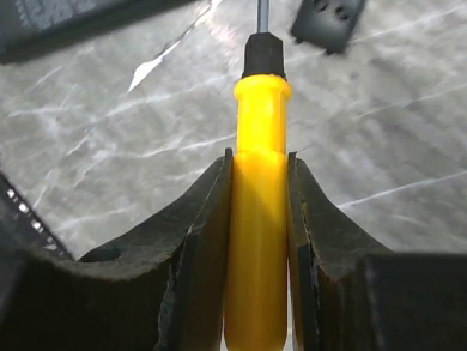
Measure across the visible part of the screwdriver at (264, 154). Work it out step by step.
Real size ≈ 1.5 cm
Endpoints: (235, 154), (286, 155)
Apparent size = √((286 - 235)² + (155 - 154)²) = 51 px
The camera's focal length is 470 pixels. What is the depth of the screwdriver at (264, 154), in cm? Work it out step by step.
Distance from the camera = focal length × real size / apparent size = 470 × 1.5 / 51 = 13.8 cm
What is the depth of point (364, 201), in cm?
23.7
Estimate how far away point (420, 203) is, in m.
0.231
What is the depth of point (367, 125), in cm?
23.0
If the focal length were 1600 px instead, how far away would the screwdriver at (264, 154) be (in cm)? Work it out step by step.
Distance from the camera = focal length × real size / apparent size = 1600 × 1.5 / 51 = 47.1 cm
